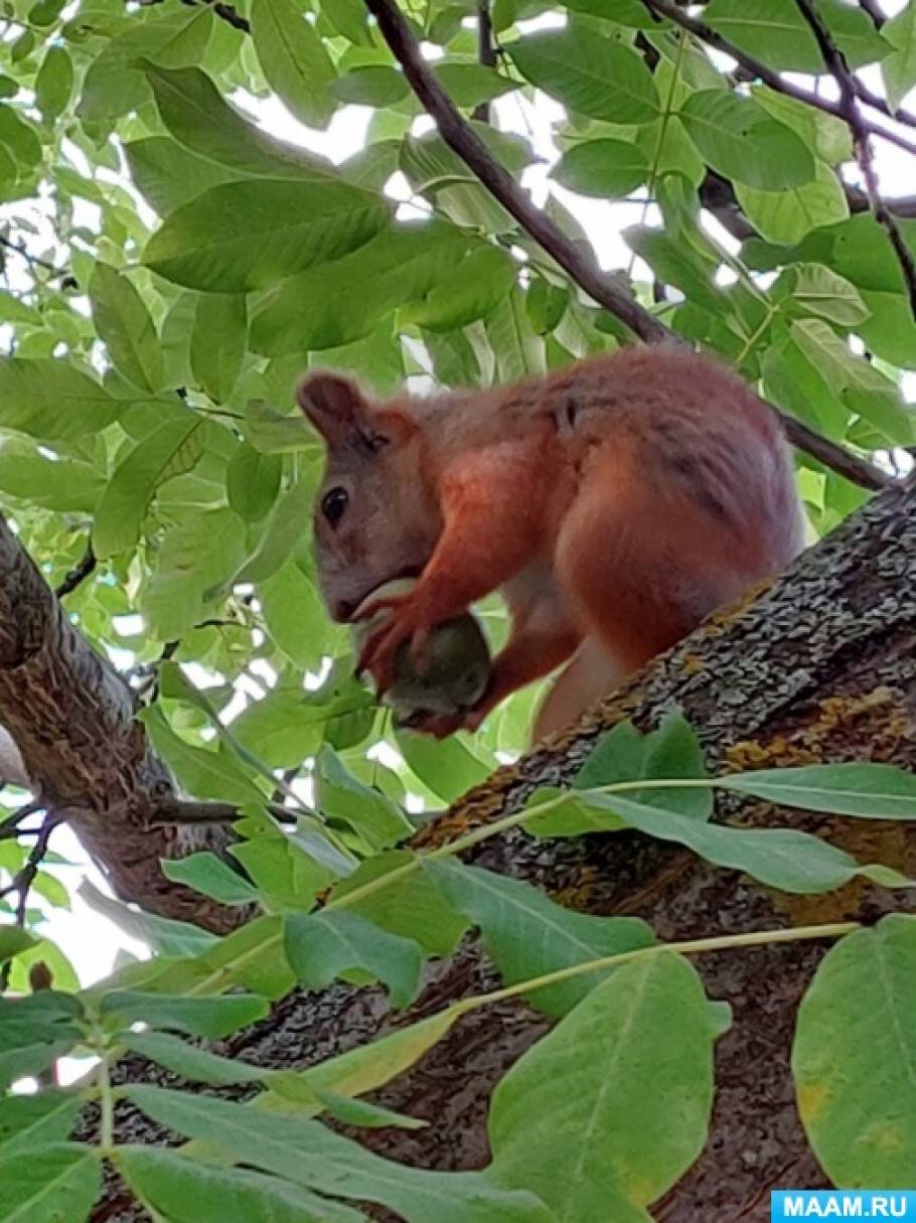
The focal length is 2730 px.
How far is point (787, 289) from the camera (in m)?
0.84
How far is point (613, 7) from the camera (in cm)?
80.9
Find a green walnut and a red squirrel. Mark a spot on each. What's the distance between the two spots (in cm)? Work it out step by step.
Green walnut: pixel (442, 660), depth ≈ 90.6 cm
Red squirrel: pixel (552, 515), depth ≈ 89.1 cm
Gap across the image ≈ 6.0 cm
Depth gap = 90.6 - 89.1 = 1.5 cm
Total distance = sqrt(gap across the image^2 + depth gap^2) = sqrt(6.0^2 + 1.5^2) = 6.2 cm
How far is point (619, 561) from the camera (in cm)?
83.9
